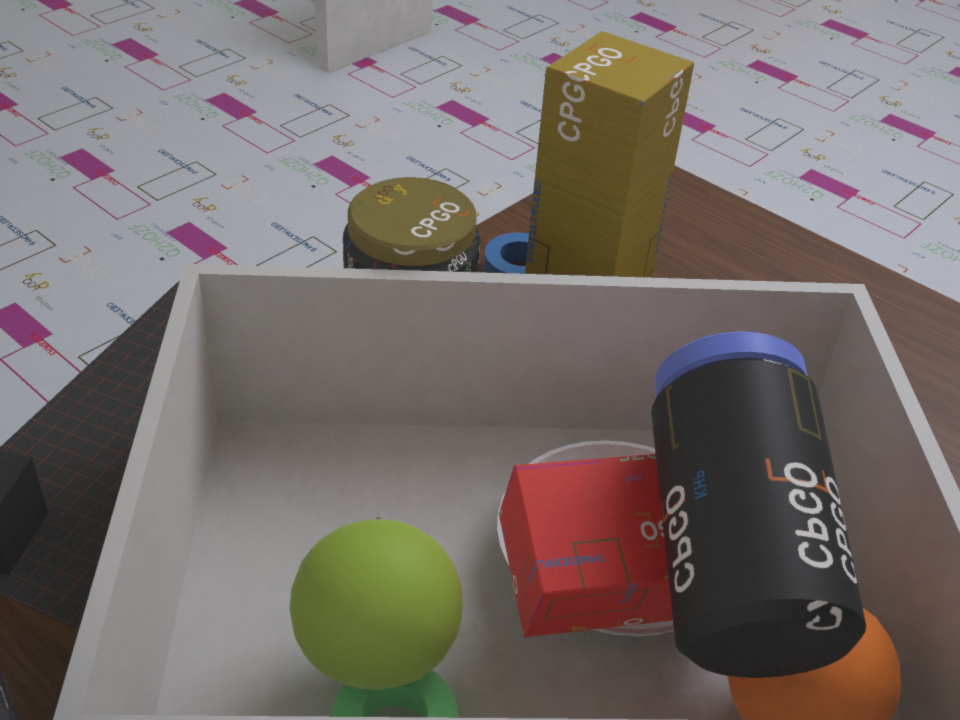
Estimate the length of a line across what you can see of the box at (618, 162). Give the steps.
Physical size: about 9.5 cm
Edges: (538, 147), (672, 173)
Apparent size = sqrt((672 - 538)^2 + (173 - 147)^2) = 136 px
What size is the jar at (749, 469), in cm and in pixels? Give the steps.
Physical size: about 15.4 cm
Edges: (733, 332), (775, 676)
Apparent size = sqrt((775 - 733)^2 + (676 - 332)^2) = 347 px
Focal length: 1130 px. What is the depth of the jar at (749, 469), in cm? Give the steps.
Distance = focal length * physical size / apparent size = 1130 * 15.4 / 347 = 50.1 cm
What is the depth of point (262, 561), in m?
0.64
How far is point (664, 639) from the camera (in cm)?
61.5
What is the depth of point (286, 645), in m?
0.60
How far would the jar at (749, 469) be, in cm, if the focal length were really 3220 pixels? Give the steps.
Distance = focal length * physical size / apparent size = 3220 * 15.4 / 347 = 142.9 cm
